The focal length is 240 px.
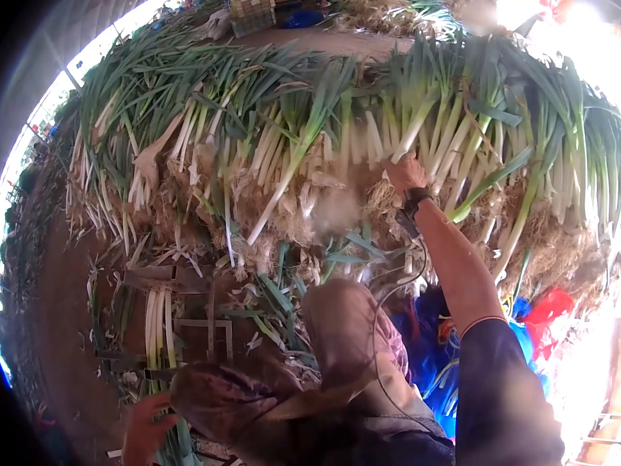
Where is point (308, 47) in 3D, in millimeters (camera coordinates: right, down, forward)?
(-85, -1599, 1612)

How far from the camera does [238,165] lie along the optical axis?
0.71m

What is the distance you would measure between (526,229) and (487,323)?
0.42 m

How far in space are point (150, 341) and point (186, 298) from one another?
0.959 feet

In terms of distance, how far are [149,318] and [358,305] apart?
0.73 m

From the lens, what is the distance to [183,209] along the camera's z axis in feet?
2.81

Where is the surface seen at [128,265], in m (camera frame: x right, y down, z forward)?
(-1.011, 0.167, 1.022)

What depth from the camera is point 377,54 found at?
1.43 meters

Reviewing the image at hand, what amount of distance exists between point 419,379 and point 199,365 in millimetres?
604

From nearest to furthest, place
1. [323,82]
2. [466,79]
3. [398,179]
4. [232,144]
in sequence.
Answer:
[398,179] < [466,79] < [323,82] < [232,144]

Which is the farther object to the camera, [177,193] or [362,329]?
[177,193]

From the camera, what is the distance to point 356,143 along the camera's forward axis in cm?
65.8

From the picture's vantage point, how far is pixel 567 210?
0.34 meters

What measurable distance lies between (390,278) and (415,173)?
0.43m

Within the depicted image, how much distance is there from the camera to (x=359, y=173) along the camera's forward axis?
24.35 inches

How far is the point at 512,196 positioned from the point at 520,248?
0.475ft

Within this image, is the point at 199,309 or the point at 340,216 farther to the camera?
the point at 199,309

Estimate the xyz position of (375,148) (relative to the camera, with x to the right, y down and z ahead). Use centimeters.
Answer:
(17.0, -22.9, 59.5)

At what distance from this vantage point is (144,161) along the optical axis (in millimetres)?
711

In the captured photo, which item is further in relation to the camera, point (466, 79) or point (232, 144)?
point (232, 144)

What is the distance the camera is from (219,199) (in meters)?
0.75

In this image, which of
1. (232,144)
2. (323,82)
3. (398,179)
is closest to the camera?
(398,179)

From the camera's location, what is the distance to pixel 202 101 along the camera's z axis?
79.7 centimetres
